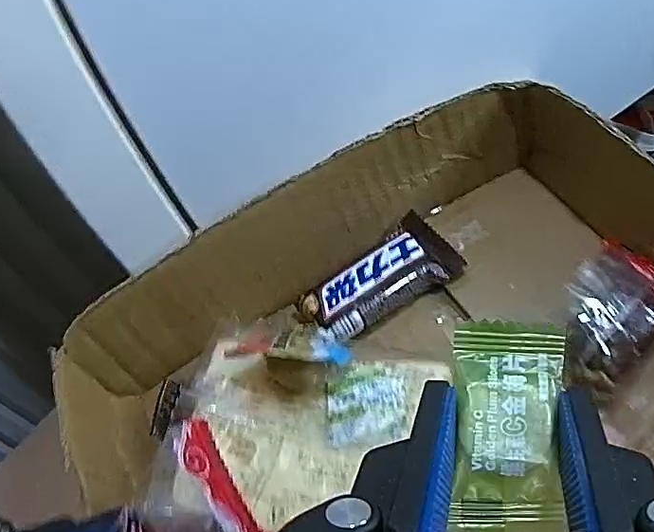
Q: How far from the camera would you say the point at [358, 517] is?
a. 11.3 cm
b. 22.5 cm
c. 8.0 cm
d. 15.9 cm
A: c
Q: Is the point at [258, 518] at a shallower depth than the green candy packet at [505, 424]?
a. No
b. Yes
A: a
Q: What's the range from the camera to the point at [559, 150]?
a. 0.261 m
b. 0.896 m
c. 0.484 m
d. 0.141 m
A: a
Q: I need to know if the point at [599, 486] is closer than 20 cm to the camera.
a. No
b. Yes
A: b
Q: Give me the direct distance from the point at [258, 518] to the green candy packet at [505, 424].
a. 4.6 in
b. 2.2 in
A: a
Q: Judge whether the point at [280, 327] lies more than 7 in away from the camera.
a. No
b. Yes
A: b
